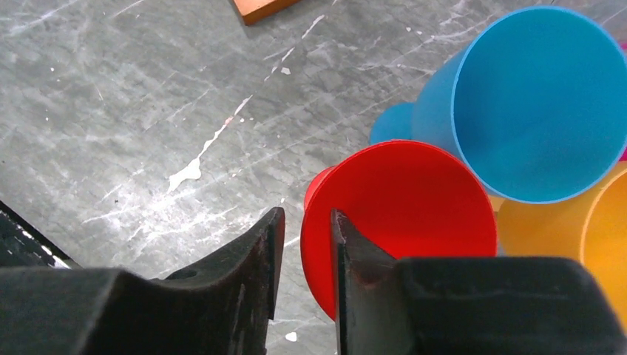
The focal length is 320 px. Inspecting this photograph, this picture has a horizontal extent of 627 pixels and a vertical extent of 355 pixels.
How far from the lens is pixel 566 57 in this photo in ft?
0.488

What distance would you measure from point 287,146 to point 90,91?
0.183 metres

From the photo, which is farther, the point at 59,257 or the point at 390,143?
the point at 59,257

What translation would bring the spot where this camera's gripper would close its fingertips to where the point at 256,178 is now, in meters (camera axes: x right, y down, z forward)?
(-0.051, -0.016, 0.141)

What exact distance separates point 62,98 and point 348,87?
0.841ft

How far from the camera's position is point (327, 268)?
0.426 ft

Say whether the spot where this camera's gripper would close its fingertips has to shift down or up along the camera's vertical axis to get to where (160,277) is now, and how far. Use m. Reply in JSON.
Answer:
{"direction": "down", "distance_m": 0.072}

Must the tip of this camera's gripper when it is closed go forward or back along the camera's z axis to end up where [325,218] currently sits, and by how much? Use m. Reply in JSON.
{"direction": "back", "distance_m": 0.019}

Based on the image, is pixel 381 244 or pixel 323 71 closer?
pixel 381 244

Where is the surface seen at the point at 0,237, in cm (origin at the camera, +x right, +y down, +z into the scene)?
(-28.0, 5.4, 27.9)

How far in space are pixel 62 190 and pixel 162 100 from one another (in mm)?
119

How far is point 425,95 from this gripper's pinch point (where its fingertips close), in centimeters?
8.7

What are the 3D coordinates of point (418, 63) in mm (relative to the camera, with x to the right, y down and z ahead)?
(93, -105, 297)

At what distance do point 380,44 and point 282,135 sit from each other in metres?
0.124

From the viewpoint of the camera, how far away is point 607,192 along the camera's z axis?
0.176 metres

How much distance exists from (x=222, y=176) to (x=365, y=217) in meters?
0.183

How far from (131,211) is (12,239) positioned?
10.6 centimetres

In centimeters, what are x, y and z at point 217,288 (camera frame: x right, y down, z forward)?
(-2.0, 2.2, 6.2)

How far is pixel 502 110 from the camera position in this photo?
196 millimetres

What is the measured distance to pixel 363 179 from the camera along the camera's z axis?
0.134 meters

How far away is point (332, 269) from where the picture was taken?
0.127m

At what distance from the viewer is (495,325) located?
30mm

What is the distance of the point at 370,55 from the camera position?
295mm

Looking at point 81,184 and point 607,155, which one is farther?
point 81,184

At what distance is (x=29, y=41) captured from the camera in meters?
0.282
